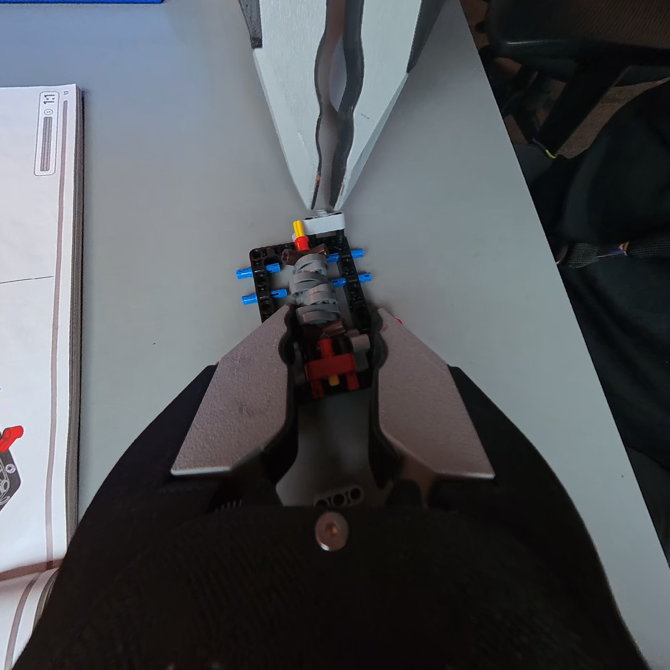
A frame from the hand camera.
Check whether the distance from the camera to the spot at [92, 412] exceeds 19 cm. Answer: no
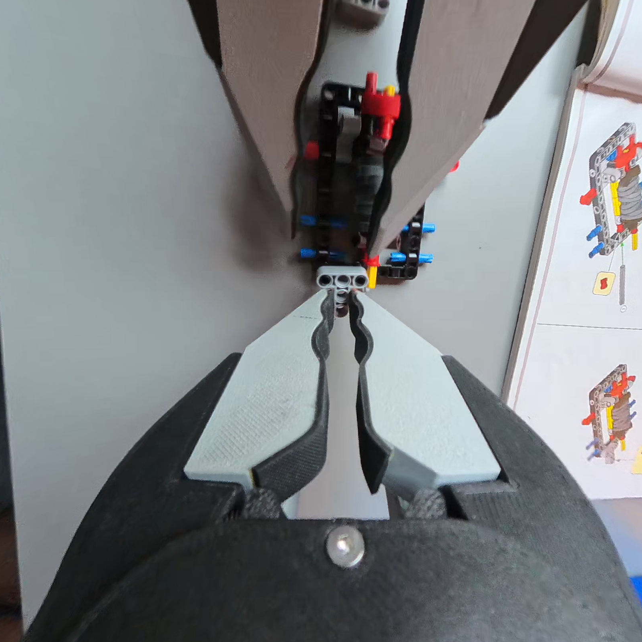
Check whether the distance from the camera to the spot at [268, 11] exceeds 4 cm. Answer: yes
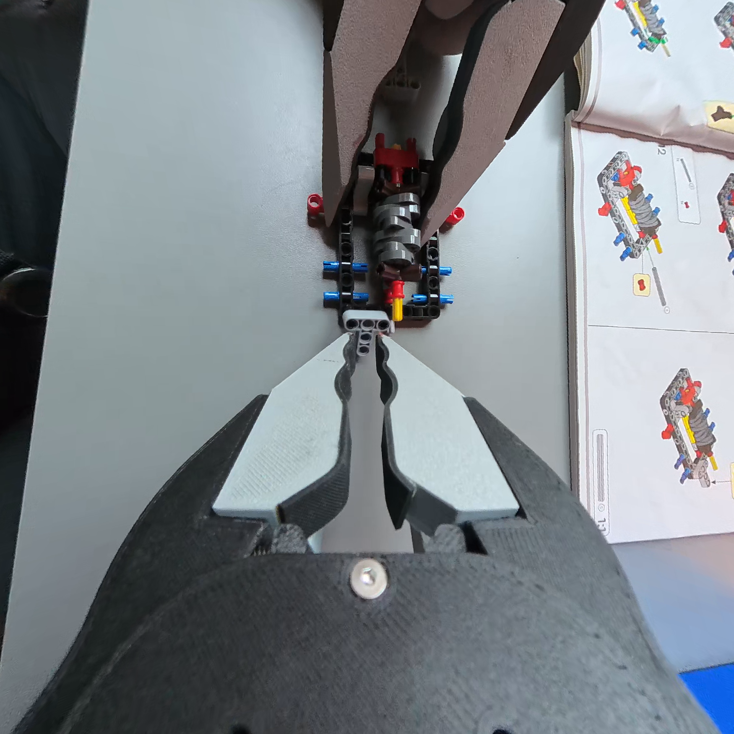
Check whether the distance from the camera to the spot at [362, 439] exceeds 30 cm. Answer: no
